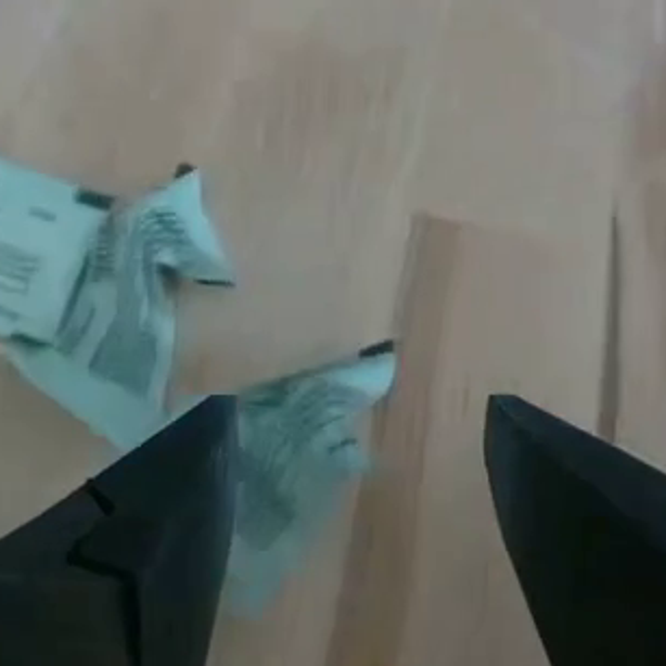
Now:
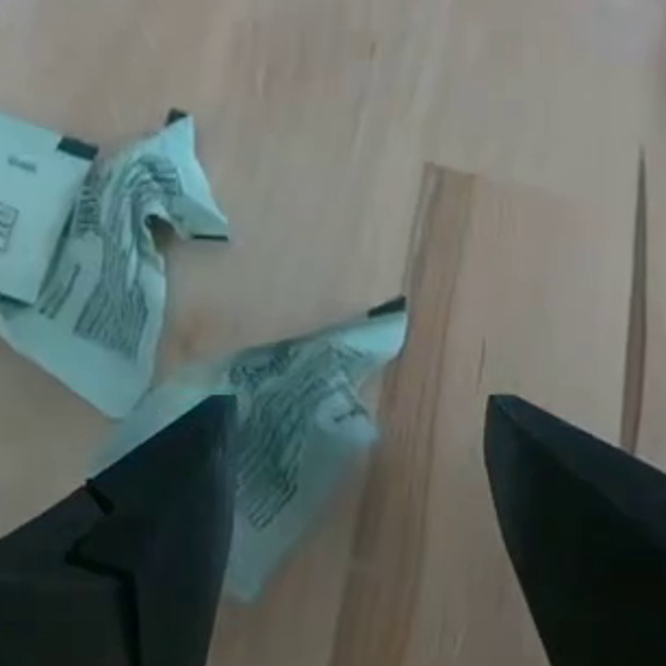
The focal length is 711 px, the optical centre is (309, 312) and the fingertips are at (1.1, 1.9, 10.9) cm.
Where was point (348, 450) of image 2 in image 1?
[341, 478]
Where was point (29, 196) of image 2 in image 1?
[49, 244]
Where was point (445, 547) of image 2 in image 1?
[432, 569]
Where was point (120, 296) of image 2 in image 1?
[132, 336]
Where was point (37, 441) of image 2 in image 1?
[54, 473]
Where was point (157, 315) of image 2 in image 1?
[166, 355]
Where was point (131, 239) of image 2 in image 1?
[142, 284]
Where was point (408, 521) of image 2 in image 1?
[397, 545]
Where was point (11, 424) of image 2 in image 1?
[30, 455]
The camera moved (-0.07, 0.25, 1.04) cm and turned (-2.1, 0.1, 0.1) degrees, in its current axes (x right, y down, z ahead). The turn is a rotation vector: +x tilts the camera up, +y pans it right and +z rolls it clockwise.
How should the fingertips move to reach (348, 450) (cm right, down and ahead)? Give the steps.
In image 1: (341, 478)
Lens distortion: small
Without the rotation = (341, 478) rotated by (2.1, -0.1, -0.1) degrees = (340, 451)
Shift in x = 340 - 348 = -8 px, too small to triangulate
Depth: about 11.5 cm
Right of the camera = (x - centre x) * depth / focal length = (348 - 309) * 11.5 / 711 = 0.6 cm
Down from the camera = (y - centre y) * depth / focal length = (450 - 312) * 11.5 / 711 = 2.2 cm
From the fingertips = (right, down, depth) - fingertips = (0.6, 2.2, 11.5) - (1.1, 1.9, 10.9) = (-0.5, 0.3, 0.6) cm
Between the fingers? yes
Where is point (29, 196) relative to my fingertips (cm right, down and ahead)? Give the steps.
In image 1: (49, 244)
Lens distortion: small
Without the rotation = (49, 244) rotated by (2.1, -0.1, -0.1) degrees = (46, 218)
Shift in y = 218 - 196 = 22 px
Pixels from centre = 218 - 312 = -94 px
Depth = (focal length * move down - pixels from centre * move ahead) / shift = (711 * 0.25 - (-94) * 1.04) / 22 = (177.75 - (-97.76)) / 22 = 275.51 / 22 = 12.5 cm
Right of the camera = (x - centre x) * depth / focal length = (29 - 309) * 12.5 / 711 = -4.9 cm
Down from the camera = (y - centre y) * depth / focal length = (196 - 312) * 12.5 / 711 = -2.0 cm
From the fingertips = (right, down, depth) - fingertips = (-4.9, -2.0, 12.5) - (1.1, 1.9, 10.9) = (-6.0, -3.9, 1.6) cm
Between the fingers? no
